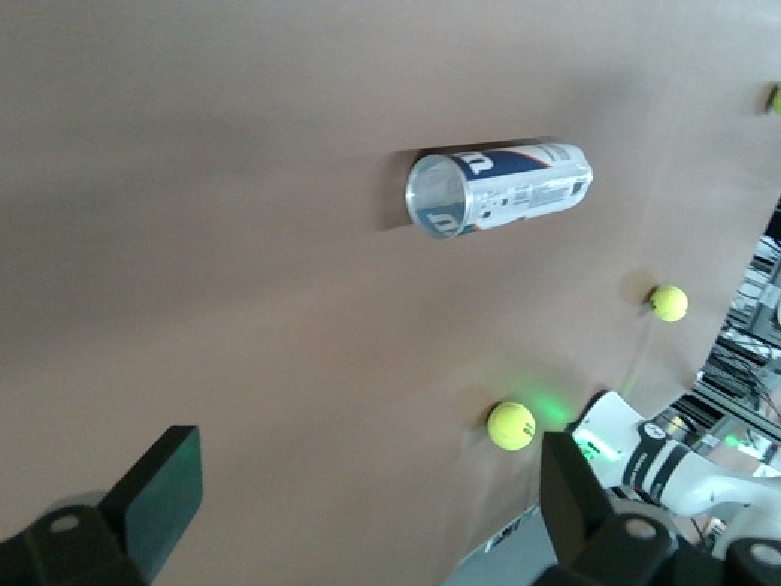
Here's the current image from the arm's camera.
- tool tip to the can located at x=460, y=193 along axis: 34.4 cm
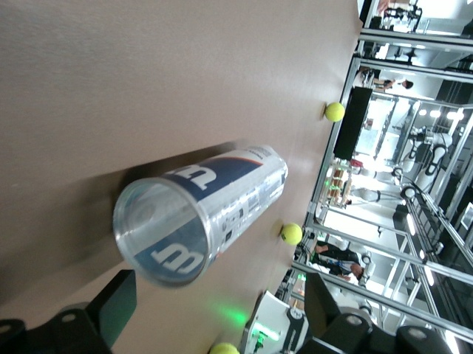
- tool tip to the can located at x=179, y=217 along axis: 5.5 cm
